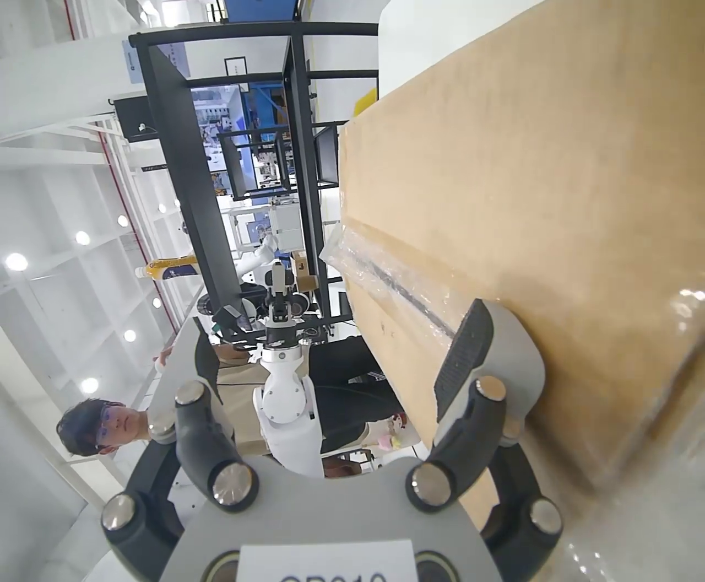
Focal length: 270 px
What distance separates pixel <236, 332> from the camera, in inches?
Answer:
Close to 18.7 inches.
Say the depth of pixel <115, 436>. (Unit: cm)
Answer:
Around 84.7 centimetres.
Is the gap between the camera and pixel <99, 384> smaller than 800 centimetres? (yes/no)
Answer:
Yes
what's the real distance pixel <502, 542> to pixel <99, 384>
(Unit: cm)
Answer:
About 526.5 centimetres apart.
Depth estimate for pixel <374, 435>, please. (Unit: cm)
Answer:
The depth is 110.6 centimetres.
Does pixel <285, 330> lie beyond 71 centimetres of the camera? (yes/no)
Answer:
No
